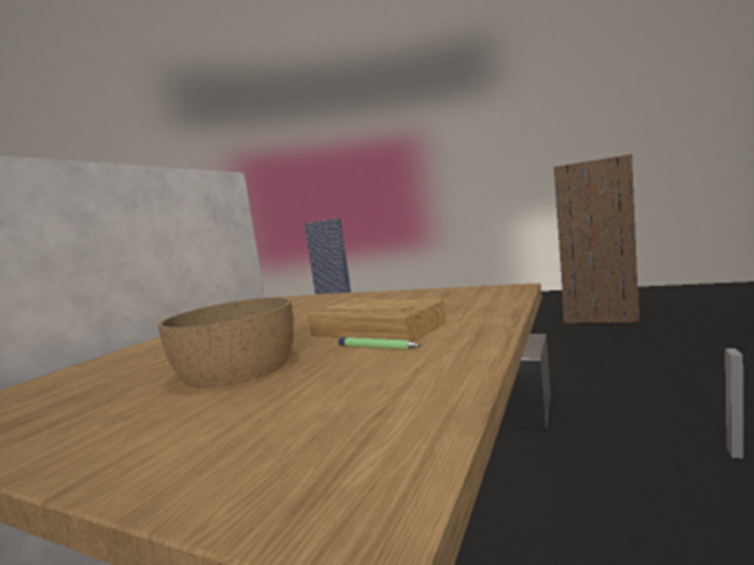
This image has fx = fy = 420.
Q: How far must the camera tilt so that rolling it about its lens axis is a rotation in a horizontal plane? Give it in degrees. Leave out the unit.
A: 82
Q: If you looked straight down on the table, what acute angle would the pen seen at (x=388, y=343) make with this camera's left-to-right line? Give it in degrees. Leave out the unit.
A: 32
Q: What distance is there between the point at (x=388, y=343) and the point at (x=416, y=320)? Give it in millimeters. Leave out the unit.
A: 51
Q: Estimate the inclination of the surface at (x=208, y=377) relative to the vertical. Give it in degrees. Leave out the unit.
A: 22
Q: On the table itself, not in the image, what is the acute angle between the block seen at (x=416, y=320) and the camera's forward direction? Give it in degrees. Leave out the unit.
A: 52
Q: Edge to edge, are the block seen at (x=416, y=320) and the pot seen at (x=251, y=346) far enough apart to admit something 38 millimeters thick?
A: yes
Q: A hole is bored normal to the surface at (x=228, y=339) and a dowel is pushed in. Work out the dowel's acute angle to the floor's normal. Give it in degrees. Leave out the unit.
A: 87
